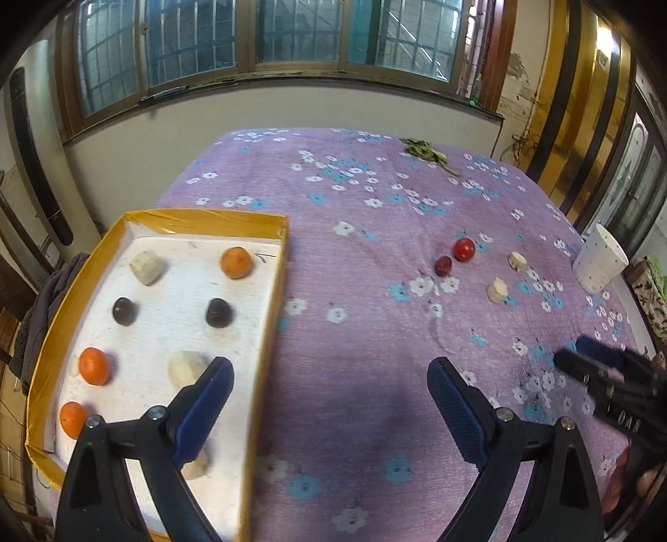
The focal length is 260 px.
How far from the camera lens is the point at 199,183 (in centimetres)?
37.4

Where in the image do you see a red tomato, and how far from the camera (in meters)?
(463, 249), 0.279 meters

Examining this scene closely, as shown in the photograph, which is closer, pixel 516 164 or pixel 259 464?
pixel 259 464

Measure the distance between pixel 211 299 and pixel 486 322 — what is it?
277mm

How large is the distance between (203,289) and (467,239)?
31.0cm

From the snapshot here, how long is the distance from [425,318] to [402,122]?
1.220 metres

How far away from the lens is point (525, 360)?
20.8 cm

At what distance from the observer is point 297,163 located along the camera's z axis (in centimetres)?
42.4

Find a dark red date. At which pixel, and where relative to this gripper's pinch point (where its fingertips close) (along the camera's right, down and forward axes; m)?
(444, 267), offset (0.130, -0.058, 0.137)

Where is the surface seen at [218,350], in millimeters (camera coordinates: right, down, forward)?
(-95, 55, 201)

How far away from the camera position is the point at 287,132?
20.81 inches

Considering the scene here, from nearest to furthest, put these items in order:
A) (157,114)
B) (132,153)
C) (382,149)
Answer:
(382,149) → (157,114) → (132,153)

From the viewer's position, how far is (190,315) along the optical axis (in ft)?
0.716

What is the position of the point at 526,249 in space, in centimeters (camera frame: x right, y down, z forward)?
(32.7, -6.3, 33.0)

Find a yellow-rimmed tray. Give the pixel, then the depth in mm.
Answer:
(275, 292), 205 mm

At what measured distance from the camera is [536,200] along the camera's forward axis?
0.466 metres

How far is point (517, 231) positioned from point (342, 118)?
1037mm

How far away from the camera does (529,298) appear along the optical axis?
26.4 cm

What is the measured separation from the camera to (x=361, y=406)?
0.604ft

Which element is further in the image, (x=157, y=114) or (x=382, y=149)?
(x=157, y=114)
